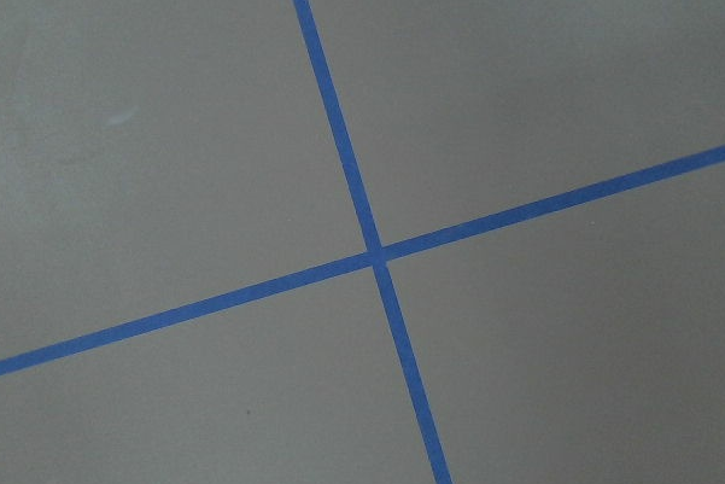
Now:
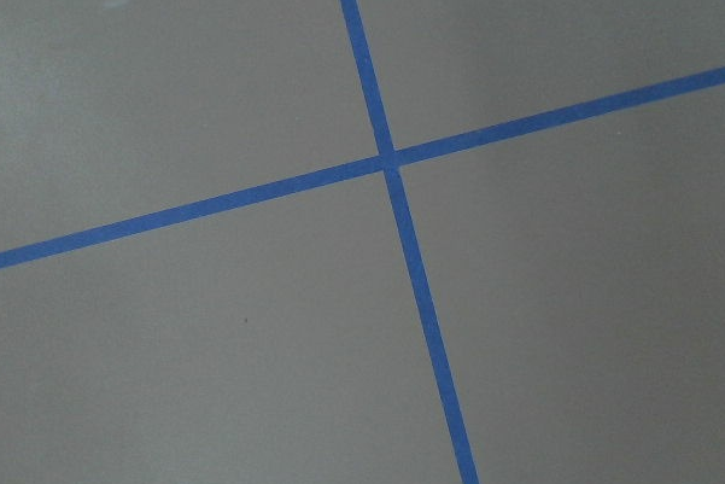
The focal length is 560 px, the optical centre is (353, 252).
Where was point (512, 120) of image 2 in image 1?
[492, 213]
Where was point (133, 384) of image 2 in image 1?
[143, 477]
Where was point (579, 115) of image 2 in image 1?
[556, 206]
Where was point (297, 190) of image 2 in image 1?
[292, 287]
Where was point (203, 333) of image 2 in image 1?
[208, 426]
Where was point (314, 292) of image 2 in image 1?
[311, 384]
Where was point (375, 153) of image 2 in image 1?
[364, 250]
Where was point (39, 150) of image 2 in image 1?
[51, 258]
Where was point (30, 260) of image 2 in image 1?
[46, 361]
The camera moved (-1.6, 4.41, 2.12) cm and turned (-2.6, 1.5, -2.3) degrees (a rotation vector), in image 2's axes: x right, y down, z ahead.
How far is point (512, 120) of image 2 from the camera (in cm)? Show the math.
In image 1: (492, 213)
Lens distortion: small
Without the rotation = (492, 213) rotated by (2.6, -1.5, 2.3) degrees = (479, 193)
Disparity in y = 193 − 120 = 73 px
Pixels from centre = 193 − 252 = -59 px
Depth = (focal length × move down − pixels from centre × move ahead) / disparity = (560 × 4.41 − (-59) × 2.12) / 73 = (2469.6 − (-125.08)) / 73 = 2594.68 / 73 = 35.5 cm
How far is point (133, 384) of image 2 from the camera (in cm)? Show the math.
In image 1: (143, 477)
Lens distortion: small
Without the rotation = (143, 477) rotated by (2.6, -1.5, 2.3) degrees = (121, 441)
Disparity in y = 441 − 384 = 57 px
Pixels from centre = 441 − 252 = 189 px
Depth = (focal length × move down − pixels from centre × move ahead) / disparity = (560 × 4.41 − 189 × 2.12) / 57 = (2469.6 − 400.68) / 57 = 2068.92 / 57 = 36.3 cm
